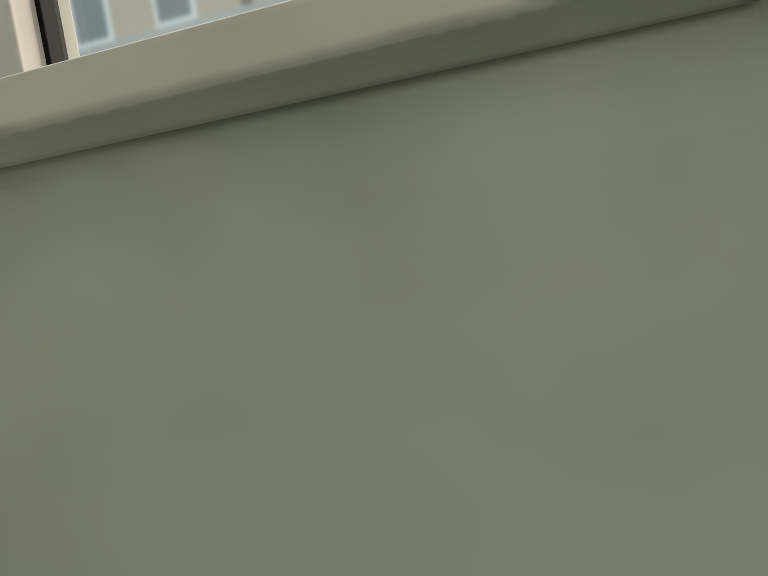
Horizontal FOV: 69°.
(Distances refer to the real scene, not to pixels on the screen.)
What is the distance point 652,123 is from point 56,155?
352 mm

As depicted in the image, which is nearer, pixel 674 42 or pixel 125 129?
pixel 674 42

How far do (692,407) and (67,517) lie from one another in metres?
0.404

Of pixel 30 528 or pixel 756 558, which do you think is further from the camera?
pixel 30 528

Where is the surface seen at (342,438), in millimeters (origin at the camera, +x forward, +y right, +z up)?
(332, -25, -90)

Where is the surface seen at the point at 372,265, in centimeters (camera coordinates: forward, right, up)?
(31.6, -0.7, 1.3)

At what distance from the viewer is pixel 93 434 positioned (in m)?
0.372

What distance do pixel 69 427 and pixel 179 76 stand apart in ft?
0.831

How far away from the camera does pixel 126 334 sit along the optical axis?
35.8cm

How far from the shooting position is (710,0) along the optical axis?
0.822 ft

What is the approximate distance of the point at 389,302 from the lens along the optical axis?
316 millimetres

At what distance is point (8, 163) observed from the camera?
356 mm

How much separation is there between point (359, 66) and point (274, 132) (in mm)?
75

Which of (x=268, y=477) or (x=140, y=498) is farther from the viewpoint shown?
(x=140, y=498)

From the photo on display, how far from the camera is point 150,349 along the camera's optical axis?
1.165ft

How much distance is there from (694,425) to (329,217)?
225mm

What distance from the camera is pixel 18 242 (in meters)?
0.369

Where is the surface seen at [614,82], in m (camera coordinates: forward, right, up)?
(0.278, 0.116, 0.103)

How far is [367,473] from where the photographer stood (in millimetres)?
331

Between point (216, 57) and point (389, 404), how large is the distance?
20.4cm

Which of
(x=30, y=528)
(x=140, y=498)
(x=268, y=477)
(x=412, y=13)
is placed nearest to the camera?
(x=412, y=13)

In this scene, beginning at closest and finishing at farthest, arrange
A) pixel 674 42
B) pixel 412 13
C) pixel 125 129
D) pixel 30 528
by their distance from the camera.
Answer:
pixel 412 13, pixel 674 42, pixel 125 129, pixel 30 528

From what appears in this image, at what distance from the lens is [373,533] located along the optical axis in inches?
13.17
